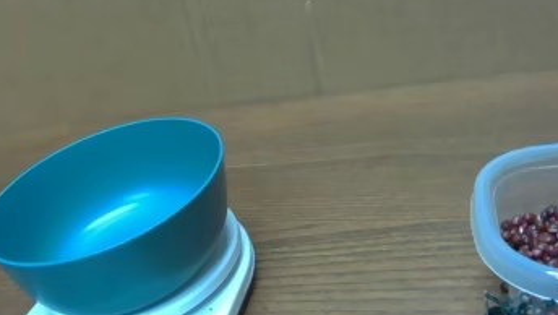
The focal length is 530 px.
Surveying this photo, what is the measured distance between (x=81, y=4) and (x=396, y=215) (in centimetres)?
49.3

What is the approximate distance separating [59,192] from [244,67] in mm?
323

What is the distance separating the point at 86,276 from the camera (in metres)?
0.280

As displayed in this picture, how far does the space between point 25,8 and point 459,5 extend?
553 mm

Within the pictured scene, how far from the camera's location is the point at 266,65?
0.650 metres

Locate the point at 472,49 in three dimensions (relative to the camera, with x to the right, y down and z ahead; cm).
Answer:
(20.7, -11.7, 58.8)

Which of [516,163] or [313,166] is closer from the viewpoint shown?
[516,163]

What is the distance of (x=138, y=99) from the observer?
717 millimetres

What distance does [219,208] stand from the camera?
334mm

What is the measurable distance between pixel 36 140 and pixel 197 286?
51.8 cm

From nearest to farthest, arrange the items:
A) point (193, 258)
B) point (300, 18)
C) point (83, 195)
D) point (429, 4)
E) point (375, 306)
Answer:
point (193, 258) → point (375, 306) → point (83, 195) → point (429, 4) → point (300, 18)

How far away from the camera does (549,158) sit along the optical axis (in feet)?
1.049

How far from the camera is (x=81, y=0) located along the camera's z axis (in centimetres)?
66.1

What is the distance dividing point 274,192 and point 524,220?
0.703ft

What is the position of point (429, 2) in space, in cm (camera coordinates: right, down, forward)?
(15.8, -16.6, 57.4)

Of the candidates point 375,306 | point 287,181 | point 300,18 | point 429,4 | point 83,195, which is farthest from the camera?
point 300,18

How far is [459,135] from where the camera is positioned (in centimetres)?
49.9

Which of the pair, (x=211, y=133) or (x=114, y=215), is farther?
(x=114, y=215)

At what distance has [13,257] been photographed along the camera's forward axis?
13.28 inches

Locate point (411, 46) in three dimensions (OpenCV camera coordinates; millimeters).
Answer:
(145, -124, 600)

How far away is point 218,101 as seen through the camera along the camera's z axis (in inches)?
27.16

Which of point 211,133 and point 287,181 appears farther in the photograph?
point 287,181

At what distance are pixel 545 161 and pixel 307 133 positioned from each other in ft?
0.911
